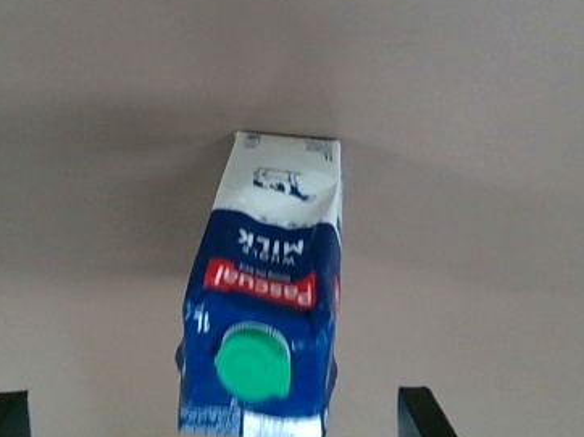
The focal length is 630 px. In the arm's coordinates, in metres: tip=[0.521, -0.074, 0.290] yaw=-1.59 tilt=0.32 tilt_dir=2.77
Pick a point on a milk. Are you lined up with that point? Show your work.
Milk: pixel (265, 291)
Where the gripper would land: (283, 83)
Gap right in the picture ≈ 0.002 m
Gap up in the picture ≈ -0.053 m
Picture right, in the arm's axes = (cos(yaw), sin(yaw)) = (cos(-1.59), sin(-1.59)) = (-0.019, -1.000)
Picture up, in the arm's axes = (-sin(yaw), cos(yaw)) = (1.000, -0.019)
Move = gap right × picture right + gap up × picture up = 0.002 × (-0.019, -1.000) + (-0.053) × (1.000, -0.019) = (-0.053, -0.001) m
Goal = tip + move = (0.521, -0.074) + (-0.053, -0.001) = (0.468, -0.075) m
Distance to move = √((-0.053)² + (-0.001)²) = 0.053 m
Lined up (within 0.02 m)? 0.053 ≥ 0.02, so no
